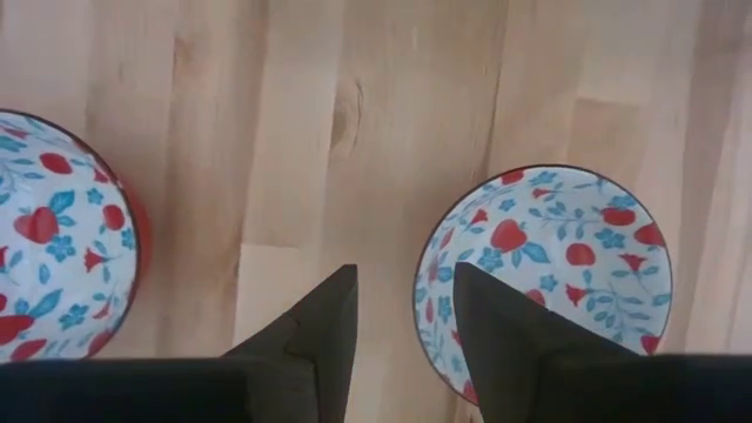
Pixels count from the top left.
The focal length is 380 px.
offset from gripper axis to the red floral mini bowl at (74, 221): left: 17.5 cm, down: 2.1 cm
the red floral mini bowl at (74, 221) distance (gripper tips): 20.2 cm
